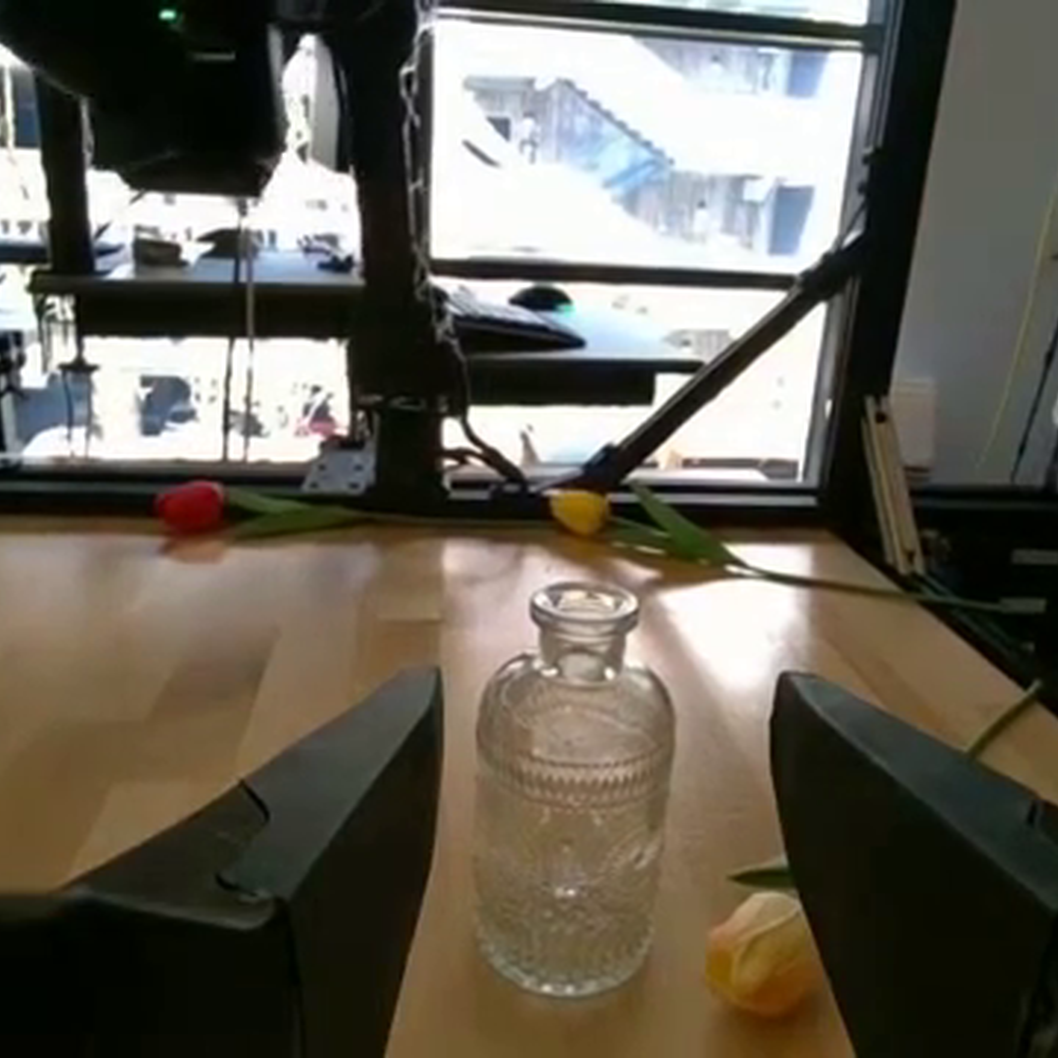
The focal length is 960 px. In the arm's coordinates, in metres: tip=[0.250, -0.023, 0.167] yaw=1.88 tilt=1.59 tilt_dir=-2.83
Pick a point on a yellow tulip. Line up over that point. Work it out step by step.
Yellow tulip: at (762, 953)
Spot straight below the gripper: below the picture
Gap right in the picture ≈ 0.075 m
Gap up in the picture ≈ 0.152 m
Picture right, in the arm's axes = (cos(yaw), sin(yaw)) = (cos(1.88), sin(1.88)) = (-0.304, 0.953)
Picture up, in the arm's axes = (-sin(yaw), cos(yaw)) = (-0.953, -0.304)
Move = gap right * picture right + gap up * picture up = 0.075 * (-0.304, 0.953) + 0.152 * (-0.953, -0.304) = (-0.168, 0.025) m
Target = tip + move = (0.250, -0.023) + (-0.168, 0.025) = (0.082, 0.002) m
Length of the move = sqrt((-0.168)^2 + 0.025^2) = 0.170 m
Lined up to begin with (within 0.02 m)? 0.170 >= 0.02, so no
